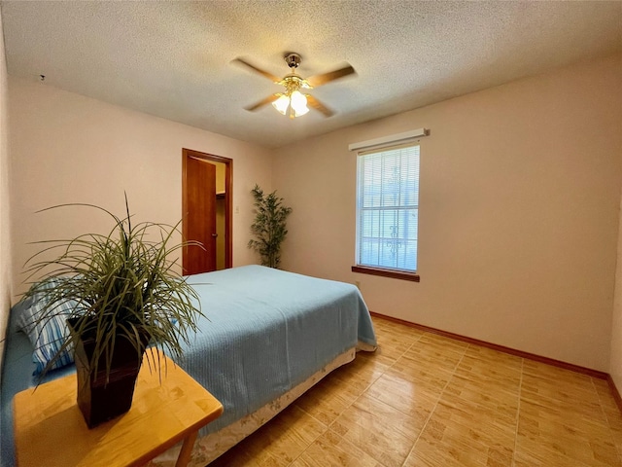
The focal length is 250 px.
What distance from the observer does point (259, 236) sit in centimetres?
429

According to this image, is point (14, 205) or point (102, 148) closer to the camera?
point (14, 205)

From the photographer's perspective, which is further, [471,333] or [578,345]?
[471,333]

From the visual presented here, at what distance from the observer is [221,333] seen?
132cm

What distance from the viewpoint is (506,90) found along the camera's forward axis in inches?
90.0

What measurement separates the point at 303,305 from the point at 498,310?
6.32ft

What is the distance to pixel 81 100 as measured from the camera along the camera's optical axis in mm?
2508

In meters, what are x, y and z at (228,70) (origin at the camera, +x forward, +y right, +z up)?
(2.09, -0.68, 1.34)

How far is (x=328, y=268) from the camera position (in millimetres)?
3723

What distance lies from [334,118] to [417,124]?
3.15 feet

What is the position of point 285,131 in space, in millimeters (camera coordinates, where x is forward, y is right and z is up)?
(3598, -366, 1443)

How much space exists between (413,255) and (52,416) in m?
2.96

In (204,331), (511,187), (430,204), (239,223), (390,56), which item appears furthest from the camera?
(239,223)

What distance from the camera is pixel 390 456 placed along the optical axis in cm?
132

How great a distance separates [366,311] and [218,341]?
1398 mm

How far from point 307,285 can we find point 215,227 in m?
2.33

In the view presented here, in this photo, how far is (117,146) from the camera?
108 inches

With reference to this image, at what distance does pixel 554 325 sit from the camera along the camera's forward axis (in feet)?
6.97

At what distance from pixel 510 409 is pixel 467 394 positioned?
9.3 inches

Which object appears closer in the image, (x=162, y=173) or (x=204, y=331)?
(x=204, y=331)

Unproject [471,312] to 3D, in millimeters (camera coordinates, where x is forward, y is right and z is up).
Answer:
(2527, 1606, -791)

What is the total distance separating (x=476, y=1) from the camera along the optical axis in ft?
4.69

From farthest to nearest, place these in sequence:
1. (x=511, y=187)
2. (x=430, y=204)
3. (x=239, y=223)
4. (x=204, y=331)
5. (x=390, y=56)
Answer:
(x=239, y=223) → (x=430, y=204) → (x=511, y=187) → (x=390, y=56) → (x=204, y=331)
